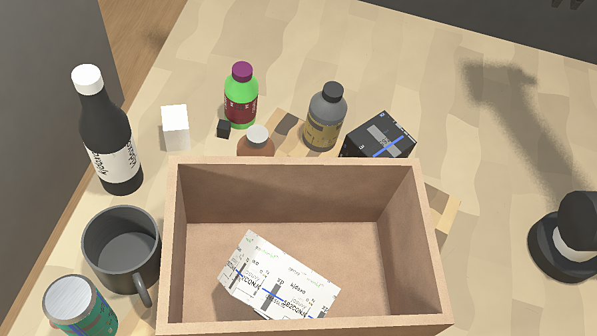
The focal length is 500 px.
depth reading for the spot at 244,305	665 millimetres
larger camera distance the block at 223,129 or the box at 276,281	the block
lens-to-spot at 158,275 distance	662 millimetres
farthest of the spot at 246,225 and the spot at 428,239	the spot at 246,225
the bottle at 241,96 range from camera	739 millimetres
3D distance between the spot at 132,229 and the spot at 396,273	361 millimetres
